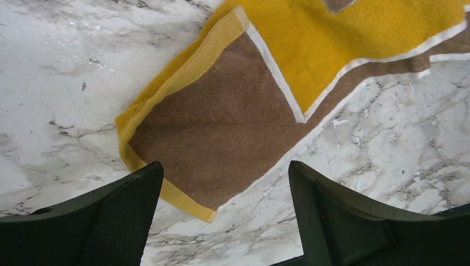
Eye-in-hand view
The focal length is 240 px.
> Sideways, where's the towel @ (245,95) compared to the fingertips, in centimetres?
1.5 centimetres right
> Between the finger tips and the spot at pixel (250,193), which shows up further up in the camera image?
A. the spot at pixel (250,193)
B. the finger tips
B
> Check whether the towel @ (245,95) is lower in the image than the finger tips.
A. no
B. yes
A
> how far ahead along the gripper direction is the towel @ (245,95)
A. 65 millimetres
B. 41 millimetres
A
